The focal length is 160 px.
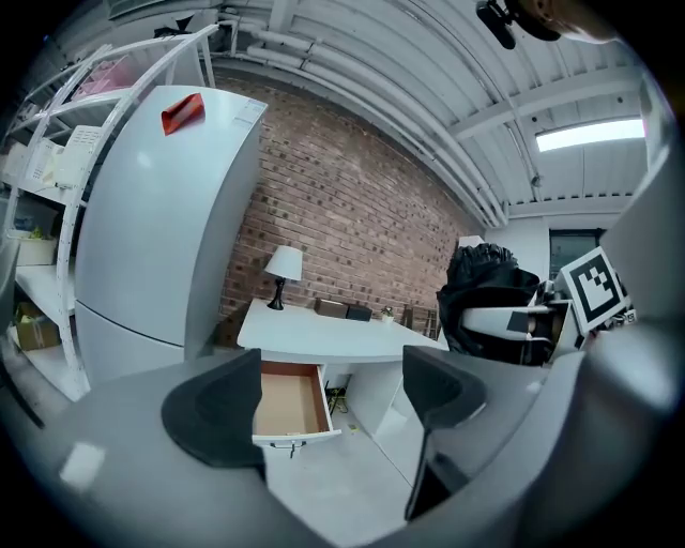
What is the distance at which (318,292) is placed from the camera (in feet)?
3.790

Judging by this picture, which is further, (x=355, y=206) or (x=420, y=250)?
(x=420, y=250)

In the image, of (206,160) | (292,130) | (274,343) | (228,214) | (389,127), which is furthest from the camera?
(389,127)

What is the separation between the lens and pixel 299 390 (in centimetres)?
58.6

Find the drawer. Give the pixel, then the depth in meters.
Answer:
(286, 400), 0.519 meters

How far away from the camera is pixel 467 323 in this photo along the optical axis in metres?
0.133

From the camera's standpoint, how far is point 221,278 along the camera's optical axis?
74.7cm

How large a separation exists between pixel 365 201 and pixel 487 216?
252.0 cm

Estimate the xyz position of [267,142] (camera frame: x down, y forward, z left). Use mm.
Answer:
(-919, 912, 521)

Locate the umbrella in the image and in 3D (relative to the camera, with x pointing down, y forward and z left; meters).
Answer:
(485, 291), at (0.019, 0.125, -0.140)

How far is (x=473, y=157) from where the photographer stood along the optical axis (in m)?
1.579

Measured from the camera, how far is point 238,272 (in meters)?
0.915

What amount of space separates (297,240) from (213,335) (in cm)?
81.7

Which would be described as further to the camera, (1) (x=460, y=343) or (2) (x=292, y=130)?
(2) (x=292, y=130)

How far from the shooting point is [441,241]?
1.780 m

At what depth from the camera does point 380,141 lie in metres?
1.326

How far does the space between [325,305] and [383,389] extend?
67.2cm

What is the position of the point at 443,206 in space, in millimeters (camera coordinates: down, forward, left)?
(-850, 1797, -1333)

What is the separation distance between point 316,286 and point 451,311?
104.3 cm
